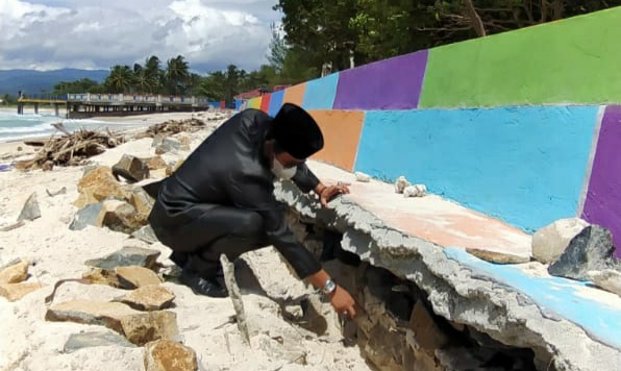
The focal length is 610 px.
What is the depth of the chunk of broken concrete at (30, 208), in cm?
555.5
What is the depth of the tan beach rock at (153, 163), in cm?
828.1
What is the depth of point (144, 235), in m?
4.828
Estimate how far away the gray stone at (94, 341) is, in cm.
272.7
